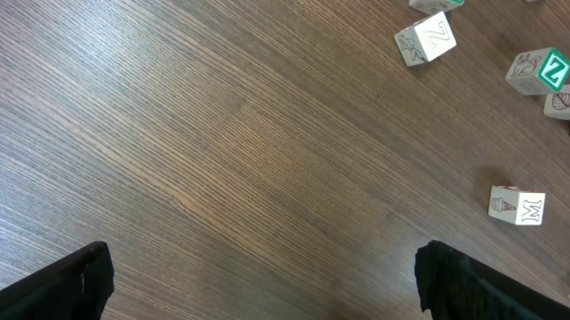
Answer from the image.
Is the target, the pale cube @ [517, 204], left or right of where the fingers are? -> Right.
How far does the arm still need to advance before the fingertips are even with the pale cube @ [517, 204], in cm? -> About 16.2 cm.
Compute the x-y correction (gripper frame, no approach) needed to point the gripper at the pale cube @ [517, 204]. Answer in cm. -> Right by 22.3 cm / down by 10.0 cm.
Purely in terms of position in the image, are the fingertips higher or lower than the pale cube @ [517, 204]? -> Lower.
